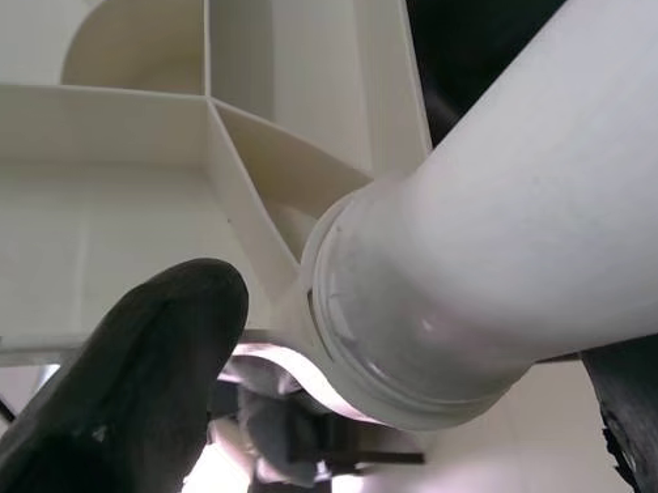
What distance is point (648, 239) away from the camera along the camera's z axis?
0.06 m

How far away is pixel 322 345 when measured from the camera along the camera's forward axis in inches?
3.89

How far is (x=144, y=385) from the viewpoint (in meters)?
0.07

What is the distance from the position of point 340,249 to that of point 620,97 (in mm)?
51

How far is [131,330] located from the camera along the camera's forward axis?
0.07 m

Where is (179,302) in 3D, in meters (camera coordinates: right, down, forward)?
(-0.021, 0.008, 0.077)

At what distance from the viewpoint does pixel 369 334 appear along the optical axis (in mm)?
89

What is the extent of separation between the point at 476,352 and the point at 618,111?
37 millimetres

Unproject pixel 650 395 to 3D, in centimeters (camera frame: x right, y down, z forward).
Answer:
(4.1, 1.9, 6.7)

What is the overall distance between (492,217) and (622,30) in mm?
25

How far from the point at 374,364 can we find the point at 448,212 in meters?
0.04

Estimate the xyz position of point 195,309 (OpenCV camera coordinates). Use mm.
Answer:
(-20, 9, 79)

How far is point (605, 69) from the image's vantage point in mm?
58

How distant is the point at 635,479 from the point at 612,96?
0.169 feet

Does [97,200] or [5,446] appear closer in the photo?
[5,446]

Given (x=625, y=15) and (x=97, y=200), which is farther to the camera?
(x=97, y=200)

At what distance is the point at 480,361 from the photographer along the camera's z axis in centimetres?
7.8

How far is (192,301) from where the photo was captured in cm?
7.9

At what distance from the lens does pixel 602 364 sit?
7.1 centimetres

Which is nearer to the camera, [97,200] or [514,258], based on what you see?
[514,258]

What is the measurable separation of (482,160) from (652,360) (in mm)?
36
